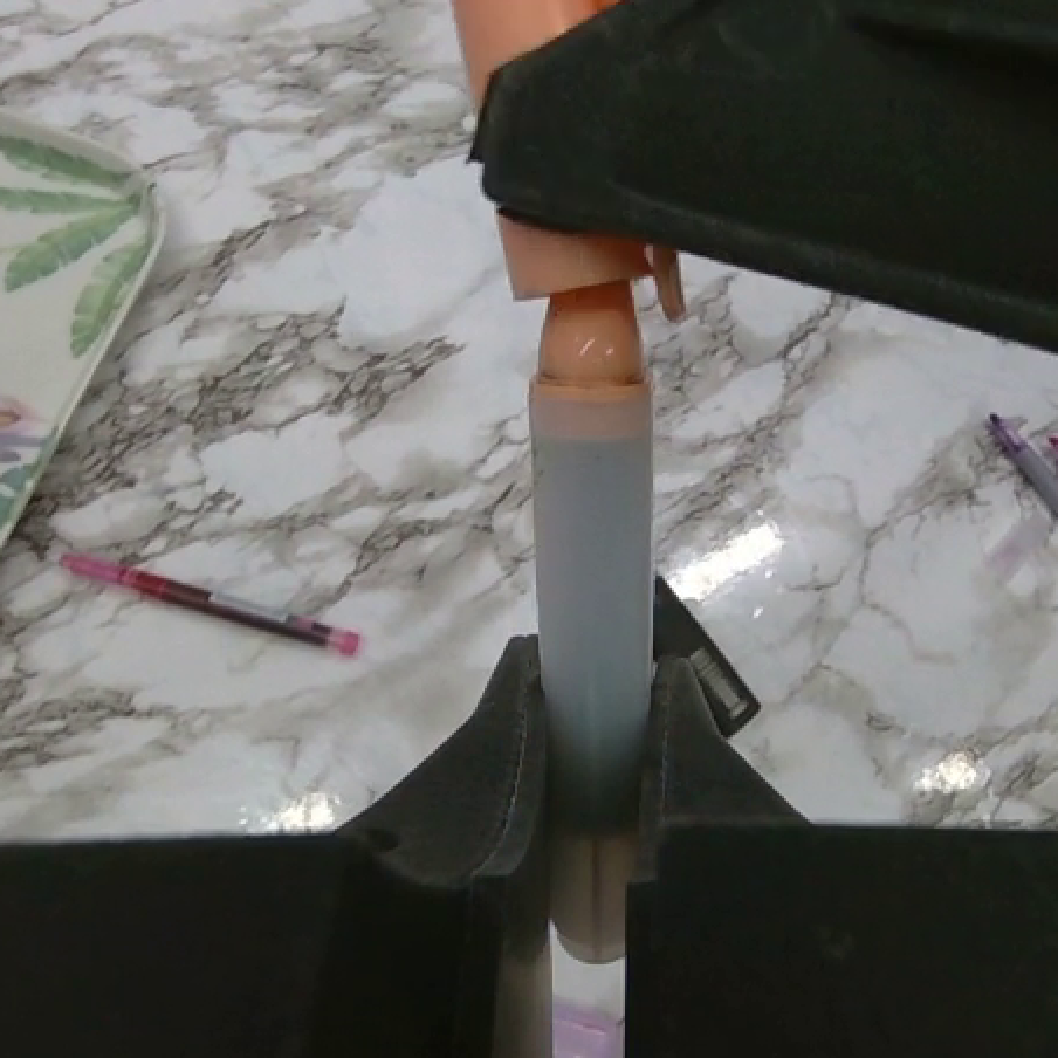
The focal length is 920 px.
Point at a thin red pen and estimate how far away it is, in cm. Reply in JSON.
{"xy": [211, 600], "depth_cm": 35.6}
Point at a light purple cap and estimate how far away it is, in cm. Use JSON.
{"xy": [586, 1042], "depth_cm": 34.4}
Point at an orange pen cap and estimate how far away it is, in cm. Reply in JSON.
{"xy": [518, 33], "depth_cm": 9.3}
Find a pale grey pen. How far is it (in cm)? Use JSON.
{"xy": [588, 551], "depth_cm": 10.7}
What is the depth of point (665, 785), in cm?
8.9
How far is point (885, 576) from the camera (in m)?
0.452
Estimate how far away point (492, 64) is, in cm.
9.5
